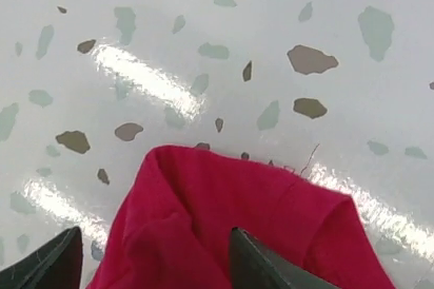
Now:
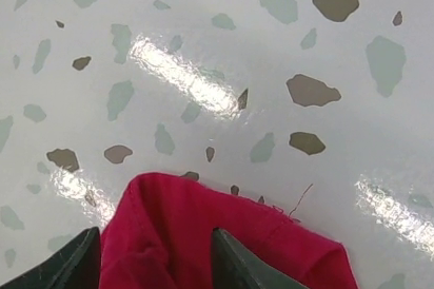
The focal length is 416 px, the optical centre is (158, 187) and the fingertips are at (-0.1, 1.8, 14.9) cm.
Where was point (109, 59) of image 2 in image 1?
[114, 41]
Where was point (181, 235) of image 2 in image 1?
[201, 200]
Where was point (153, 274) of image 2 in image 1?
[178, 237]
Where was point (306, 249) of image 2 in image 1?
[318, 202]
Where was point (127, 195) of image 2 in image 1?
[145, 167]
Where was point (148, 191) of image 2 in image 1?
[163, 163]
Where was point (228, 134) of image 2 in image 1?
[235, 105]
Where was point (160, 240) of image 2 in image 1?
[183, 206]
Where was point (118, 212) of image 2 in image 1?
[136, 184]
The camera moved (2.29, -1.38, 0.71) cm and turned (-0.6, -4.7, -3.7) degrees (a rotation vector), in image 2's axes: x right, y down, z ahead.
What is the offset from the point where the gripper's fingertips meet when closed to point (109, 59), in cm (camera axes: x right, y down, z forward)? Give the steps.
Same point in image 1: (114, 41)
Lens distortion: small
Corrected for the turn = (114, 41) rotated by (0.6, 4.7, 3.7) degrees = (158, 35)
Parallax in x = 158 - 109 = 49 px
Pixels from centre = 158 - 158 = 0 px
Depth = (focal length × move right - pixels from centre × move ahead) / parallax = (416 × 2.29 - 0 × 0.71) / 49 = (952.64 - 0) / 49 = 952.64 / 49 = 19.4 cm
Right of the camera = (x - centre x) × depth / focal length = (109 - 158) × 19.4 / 416 = -2.3 cm
Down from the camera = (y - centre y) × depth / focal length = (59 - 187) × 19.4 / 416 = -6.0 cm
From the fingertips = (right, down, depth) - fingertips = (-2.3, -6.0, 19.4) - (-0.1, 1.8, 14.9) = (-2.2, -7.8, 4.5) cm
Between the fingers? no
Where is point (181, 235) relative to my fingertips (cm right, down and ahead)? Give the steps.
Same point in image 1: (201, 200)
Lens distortion: small
Corrected for the turn = (201, 200) rotated by (0.6, 4.7, 3.7) degrees = (235, 200)
Parallax in x = 235 - 181 = 54 px
Pixels from centre = 235 - 158 = 77 px
Depth = (focal length × move right - pixels from centre × move ahead) / parallax = (416 × 2.29 - 77 × 0.71) / 54 = (952.64 - 54.67) / 54 = 897.97 / 54 = 16.6 cm
Right of the camera = (x - centre x) × depth / focal length = (181 - 158) × 16.6 / 416 = 0.9 cm
Down from the camera = (y - centre y) × depth / focal length = (235 - 187) × 16.6 / 416 = 1.9 cm
From the fingertips = (right, down, depth) - fingertips = (0.9, 1.9, 16.6) - (-0.1, 1.8, 14.9) = (1.0, 0.1, 1.7) cm
Between the fingers? maybe
